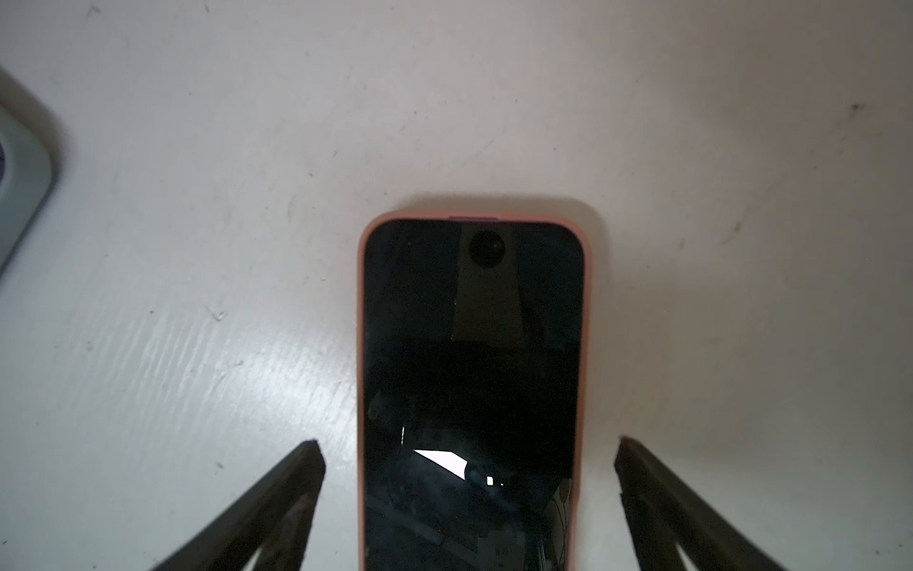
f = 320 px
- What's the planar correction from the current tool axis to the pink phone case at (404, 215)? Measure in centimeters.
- left: 2.1 cm; up: 5.8 cm
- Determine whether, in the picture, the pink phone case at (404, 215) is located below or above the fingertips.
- above
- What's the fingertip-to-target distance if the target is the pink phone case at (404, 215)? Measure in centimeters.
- 7.4 cm
